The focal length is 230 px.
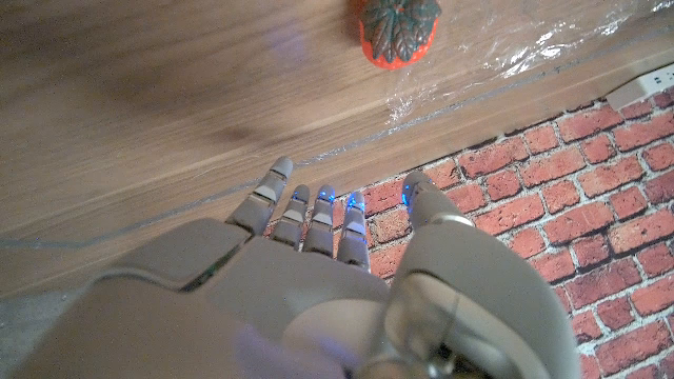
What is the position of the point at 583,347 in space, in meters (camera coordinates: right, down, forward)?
(0.516, 0.295, 0.498)

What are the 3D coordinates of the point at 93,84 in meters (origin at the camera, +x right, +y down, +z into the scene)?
(-0.118, -0.050, 0.112)

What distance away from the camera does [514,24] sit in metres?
0.199

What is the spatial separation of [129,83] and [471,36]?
23.6 centimetres

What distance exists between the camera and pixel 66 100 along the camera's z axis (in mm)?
113

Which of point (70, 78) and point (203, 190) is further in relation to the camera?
point (203, 190)

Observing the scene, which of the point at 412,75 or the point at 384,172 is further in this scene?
the point at 384,172

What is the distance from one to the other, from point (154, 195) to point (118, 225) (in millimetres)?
72

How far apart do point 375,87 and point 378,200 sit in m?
0.366

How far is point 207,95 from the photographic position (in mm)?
142

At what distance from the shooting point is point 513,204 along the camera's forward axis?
1.788 feet

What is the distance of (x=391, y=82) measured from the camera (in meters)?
0.206

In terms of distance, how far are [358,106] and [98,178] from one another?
211 mm

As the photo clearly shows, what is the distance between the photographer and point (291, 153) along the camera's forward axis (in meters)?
0.251

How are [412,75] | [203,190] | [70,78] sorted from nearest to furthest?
1. [70,78]
2. [412,75]
3. [203,190]

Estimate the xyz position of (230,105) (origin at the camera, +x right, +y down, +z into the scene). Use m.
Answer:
(-0.075, -0.057, 0.157)

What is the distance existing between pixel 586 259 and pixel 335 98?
675 mm

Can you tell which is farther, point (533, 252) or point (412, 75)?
point (533, 252)

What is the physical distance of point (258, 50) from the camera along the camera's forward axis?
0.421 ft

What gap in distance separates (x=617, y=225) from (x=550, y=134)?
239mm

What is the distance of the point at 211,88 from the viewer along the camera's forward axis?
139 mm

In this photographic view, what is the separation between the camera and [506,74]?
0.930 ft

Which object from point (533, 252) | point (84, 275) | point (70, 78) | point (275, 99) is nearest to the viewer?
point (70, 78)
